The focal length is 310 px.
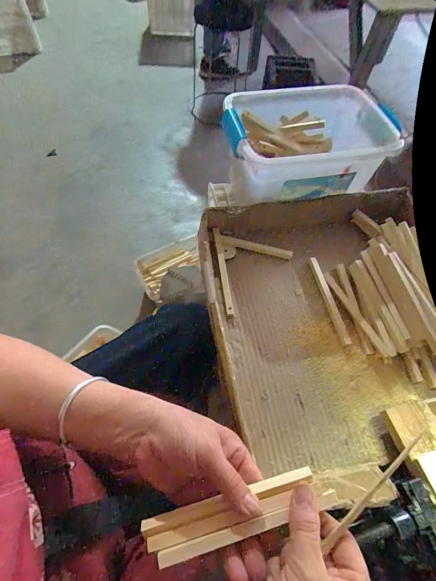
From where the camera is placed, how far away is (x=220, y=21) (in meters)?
2.13

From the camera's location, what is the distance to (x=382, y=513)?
1.148 ft

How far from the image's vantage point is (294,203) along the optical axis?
550 mm

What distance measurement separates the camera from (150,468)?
0.956 ft

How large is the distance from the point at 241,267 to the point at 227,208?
4.06 inches

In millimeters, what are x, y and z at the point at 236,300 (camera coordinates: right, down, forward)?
(30, 16, 489)

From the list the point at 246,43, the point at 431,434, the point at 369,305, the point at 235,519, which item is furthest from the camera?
the point at 246,43

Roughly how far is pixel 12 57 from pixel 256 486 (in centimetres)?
262.1

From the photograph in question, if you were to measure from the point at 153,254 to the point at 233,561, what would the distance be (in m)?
1.00

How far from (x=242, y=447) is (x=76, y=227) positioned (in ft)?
4.08

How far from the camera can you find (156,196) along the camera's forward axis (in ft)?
4.72

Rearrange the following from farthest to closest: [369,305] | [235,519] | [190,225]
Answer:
[190,225] > [369,305] > [235,519]

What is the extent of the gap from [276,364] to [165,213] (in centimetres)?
111.5

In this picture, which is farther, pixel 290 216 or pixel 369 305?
pixel 290 216

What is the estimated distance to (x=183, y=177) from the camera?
158.5 centimetres

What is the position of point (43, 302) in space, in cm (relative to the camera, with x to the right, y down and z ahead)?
(-67.3, 4.5, 118.7)

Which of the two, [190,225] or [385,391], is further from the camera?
[190,225]

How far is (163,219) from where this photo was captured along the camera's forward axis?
4.607 ft

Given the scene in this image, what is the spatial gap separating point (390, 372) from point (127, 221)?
120.0 cm

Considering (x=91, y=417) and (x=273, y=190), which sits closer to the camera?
(x=91, y=417)

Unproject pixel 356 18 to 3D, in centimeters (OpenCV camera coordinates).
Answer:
(52.6, -103.6, 117.1)

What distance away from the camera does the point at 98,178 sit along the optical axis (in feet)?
4.81

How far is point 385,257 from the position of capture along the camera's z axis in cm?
49.1
